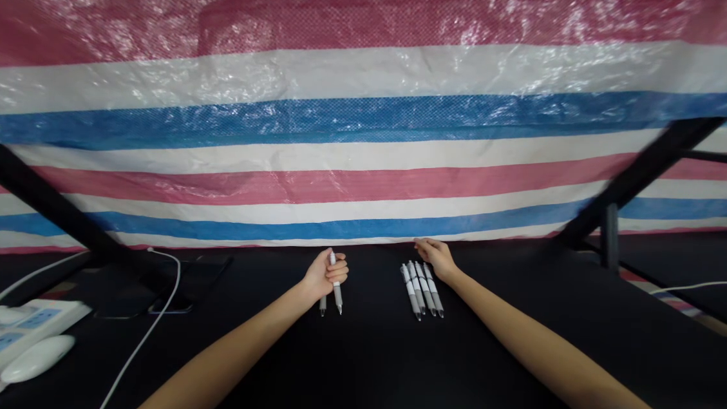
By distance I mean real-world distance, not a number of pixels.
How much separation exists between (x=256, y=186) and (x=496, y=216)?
48.5 centimetres

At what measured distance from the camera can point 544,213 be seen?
1.610 feet

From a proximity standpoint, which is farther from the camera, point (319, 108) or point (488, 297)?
point (488, 297)

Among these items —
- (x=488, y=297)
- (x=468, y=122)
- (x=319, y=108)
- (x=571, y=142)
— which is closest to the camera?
(x=319, y=108)

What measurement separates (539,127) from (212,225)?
59.0 centimetres

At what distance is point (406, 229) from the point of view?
1.435ft

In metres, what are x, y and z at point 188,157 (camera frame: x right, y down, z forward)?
(-0.286, -0.102, 0.318)

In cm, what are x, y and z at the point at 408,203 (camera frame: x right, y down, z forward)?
(8.3, -0.2, 38.7)

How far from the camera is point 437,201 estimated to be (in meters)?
0.393

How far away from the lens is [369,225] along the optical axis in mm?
416

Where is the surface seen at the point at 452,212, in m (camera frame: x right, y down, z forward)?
(0.174, 0.023, 0.417)

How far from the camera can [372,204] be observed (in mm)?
378

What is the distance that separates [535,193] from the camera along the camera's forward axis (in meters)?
0.436

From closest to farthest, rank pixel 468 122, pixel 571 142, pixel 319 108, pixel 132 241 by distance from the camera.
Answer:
pixel 319 108 → pixel 468 122 → pixel 571 142 → pixel 132 241

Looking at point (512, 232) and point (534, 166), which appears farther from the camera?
point (512, 232)

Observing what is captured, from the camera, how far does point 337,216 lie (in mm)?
384

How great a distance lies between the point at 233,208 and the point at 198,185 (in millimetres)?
73

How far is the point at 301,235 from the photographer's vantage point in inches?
16.12

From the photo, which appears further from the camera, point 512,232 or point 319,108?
point 512,232

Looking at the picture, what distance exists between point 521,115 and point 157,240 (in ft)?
2.482

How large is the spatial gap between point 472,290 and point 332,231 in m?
0.282

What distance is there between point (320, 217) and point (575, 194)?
54.5 centimetres

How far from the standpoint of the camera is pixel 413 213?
15.89 inches
